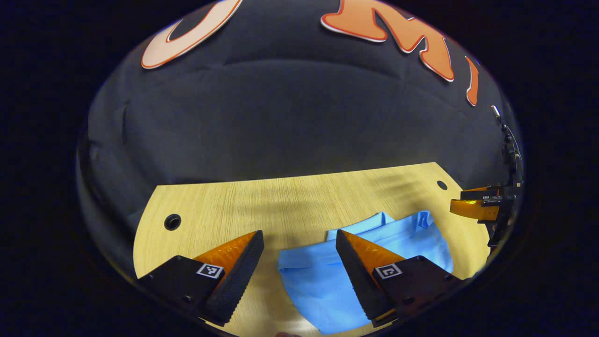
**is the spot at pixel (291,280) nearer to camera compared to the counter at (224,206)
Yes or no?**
yes

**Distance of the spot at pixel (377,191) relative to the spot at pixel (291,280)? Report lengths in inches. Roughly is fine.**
13 inches

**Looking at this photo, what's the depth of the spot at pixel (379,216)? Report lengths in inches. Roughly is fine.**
12 inches

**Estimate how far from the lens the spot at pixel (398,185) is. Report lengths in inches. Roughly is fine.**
16 inches

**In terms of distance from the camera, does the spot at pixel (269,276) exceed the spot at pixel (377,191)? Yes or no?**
no

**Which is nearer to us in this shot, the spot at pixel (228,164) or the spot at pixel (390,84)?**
the spot at pixel (390,84)

